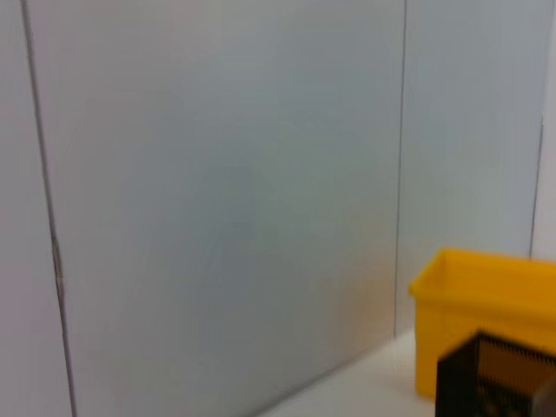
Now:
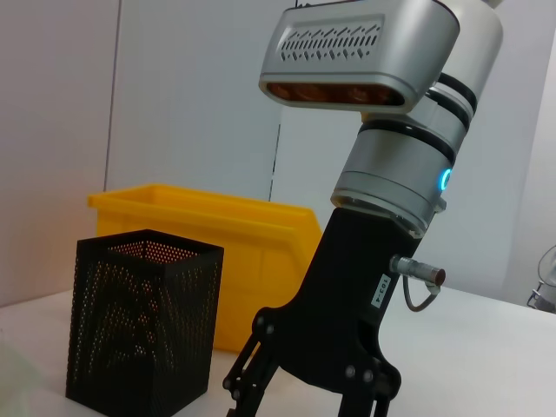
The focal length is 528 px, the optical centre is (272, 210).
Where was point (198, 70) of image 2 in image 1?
[464, 123]
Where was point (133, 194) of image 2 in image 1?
[433, 270]
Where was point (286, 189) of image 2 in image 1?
[552, 212]
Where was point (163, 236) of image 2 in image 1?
[499, 339]
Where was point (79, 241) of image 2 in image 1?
[441, 361]
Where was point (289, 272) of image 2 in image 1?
out of view
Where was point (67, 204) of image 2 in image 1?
[371, 278]
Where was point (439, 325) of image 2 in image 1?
out of view
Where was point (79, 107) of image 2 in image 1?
[376, 194]
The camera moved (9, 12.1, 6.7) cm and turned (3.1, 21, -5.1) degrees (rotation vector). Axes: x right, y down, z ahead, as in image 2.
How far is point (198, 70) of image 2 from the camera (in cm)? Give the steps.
Same point in image 1: (464, 123)
Lens distortion: small
Corrected for the turn = (464, 123) rotated by (-3.1, -21, 5.1) degrees = (267, 165)
Shift in y = 165 - 70 = 95 px
Pixels from centre = 165 - 210 = -45 px
Depth = (focal length · move down - pixels from centre · move ahead) / shift = (528 · 12.1 - (-45) · 6.7) / 95 = (6388.8 - (-301.5)) / 95 = 6690.3 / 95 = 70.4 cm
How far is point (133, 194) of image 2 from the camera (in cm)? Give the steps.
Same point in image 1: (433, 270)
Lens distortion: small
Corrected for the turn = (433, 270) rotated by (-3.1, -21, 5.1) degrees = (228, 302)
Shift in y = 302 - 194 = 108 px
Pixels from centre = 302 - 210 = 92 px
Depth = (focal length · move down - pixels from centre · move ahead) / shift = (528 · 12.1 - 92 · 6.7) / 108 = (6388.8 - 616.4) / 108 = 5772.4 / 108 = 53.4 cm
